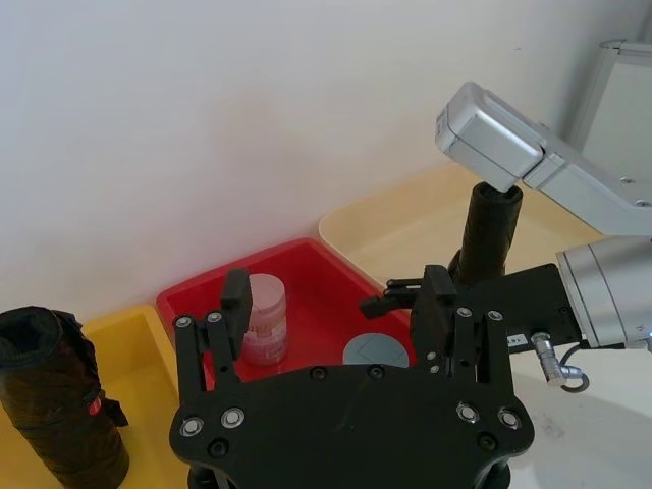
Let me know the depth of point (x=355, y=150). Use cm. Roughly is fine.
49cm.
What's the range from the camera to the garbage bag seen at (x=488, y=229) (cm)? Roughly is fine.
34cm.
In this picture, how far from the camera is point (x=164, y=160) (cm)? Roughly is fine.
34cm.
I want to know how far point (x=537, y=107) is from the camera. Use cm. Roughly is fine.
69cm.
